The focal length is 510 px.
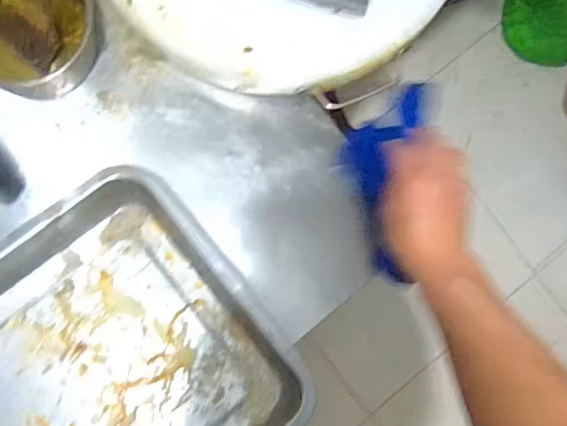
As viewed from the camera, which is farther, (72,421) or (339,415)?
(339,415)

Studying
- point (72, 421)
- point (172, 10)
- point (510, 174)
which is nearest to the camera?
point (72, 421)

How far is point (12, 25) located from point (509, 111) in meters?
1.261

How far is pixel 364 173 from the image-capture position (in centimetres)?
58.1

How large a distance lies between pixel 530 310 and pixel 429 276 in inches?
39.17

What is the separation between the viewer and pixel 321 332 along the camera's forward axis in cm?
136.9

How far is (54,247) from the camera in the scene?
1.591 ft

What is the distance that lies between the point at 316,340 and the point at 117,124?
962 mm

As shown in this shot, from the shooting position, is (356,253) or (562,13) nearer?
(356,253)

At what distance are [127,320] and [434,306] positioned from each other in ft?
0.939

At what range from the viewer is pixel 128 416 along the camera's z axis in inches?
17.89

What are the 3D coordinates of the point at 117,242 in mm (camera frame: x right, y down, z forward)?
(-163, 31, 501)

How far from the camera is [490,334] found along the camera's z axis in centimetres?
41.5

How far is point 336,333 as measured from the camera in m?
1.368

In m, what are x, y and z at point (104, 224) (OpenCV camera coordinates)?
(-0.178, 0.014, 0.506)

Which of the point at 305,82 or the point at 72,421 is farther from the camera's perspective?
the point at 305,82

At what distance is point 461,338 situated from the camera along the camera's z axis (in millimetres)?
428

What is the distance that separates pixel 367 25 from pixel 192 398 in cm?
40.7

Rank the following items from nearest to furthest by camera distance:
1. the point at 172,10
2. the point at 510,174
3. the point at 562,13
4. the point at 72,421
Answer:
the point at 72,421 < the point at 172,10 < the point at 562,13 < the point at 510,174

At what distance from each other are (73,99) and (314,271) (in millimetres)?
312

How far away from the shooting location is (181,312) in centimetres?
48.2

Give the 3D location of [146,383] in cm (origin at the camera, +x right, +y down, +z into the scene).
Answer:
(-13.0, 16.2, 46.3)

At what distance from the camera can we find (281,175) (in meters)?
0.567
